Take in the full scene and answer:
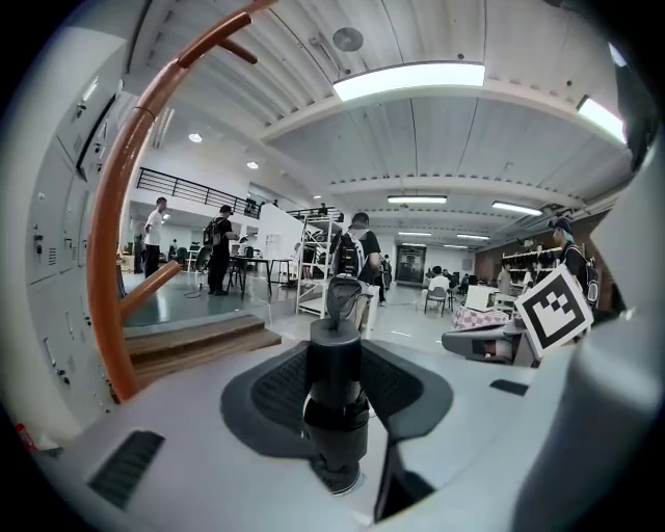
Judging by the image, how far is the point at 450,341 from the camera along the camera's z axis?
18.3 cm

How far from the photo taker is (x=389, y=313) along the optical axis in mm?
3504

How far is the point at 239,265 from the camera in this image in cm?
287.9

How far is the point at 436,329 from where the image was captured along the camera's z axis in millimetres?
2577

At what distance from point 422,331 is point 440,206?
3271 millimetres

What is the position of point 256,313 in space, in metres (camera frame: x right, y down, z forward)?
(-1.144, 0.727, 2.185)

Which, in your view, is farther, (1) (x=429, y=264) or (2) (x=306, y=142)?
(1) (x=429, y=264)

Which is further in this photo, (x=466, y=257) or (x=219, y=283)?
(x=466, y=257)

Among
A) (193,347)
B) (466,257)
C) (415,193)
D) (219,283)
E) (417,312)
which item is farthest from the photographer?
(466,257)

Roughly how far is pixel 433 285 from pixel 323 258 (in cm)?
270.6

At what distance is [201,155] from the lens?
162.84 inches

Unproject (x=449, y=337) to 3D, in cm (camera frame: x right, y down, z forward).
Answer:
(17.2, 10.5, 18.6)

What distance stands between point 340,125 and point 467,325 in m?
2.82

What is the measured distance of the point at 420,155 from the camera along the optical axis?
195.2cm

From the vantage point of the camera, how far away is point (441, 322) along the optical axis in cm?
298.9

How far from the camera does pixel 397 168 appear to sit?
2441 millimetres

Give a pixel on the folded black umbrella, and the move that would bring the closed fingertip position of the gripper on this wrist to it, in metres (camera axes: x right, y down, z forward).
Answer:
[335, 405], offset (-0.006, 0.050, -0.018)

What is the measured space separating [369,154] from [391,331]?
2.98 meters
